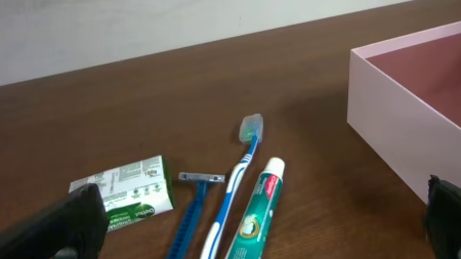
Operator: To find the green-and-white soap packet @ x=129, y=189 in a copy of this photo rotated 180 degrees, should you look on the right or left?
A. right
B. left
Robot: A. right
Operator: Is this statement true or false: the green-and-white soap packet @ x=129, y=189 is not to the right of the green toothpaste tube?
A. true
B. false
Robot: A. true
